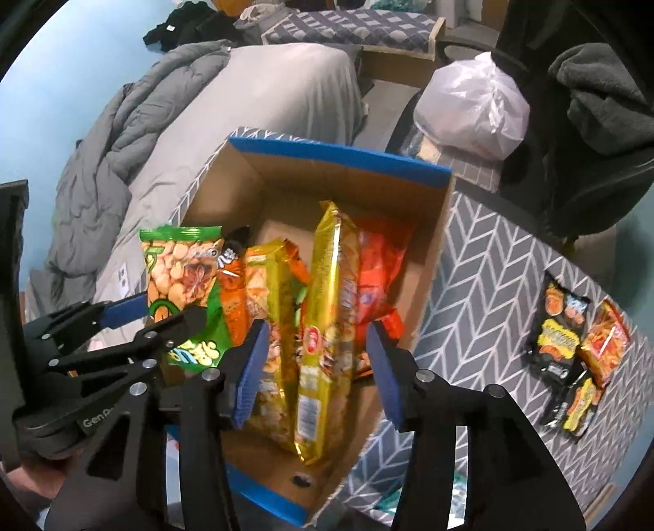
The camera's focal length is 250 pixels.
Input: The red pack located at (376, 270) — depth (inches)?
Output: Somewhere near 8.6 inches.
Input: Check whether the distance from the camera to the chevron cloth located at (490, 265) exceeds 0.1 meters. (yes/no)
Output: yes
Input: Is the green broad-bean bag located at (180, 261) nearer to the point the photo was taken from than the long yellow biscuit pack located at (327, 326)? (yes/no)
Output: yes
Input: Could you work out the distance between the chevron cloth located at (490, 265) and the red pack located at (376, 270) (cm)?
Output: Straight line: 13.5 centimeters.
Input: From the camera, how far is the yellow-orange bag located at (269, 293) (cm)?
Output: Roughly 20.6 centimeters.
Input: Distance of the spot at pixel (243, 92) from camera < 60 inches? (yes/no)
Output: yes
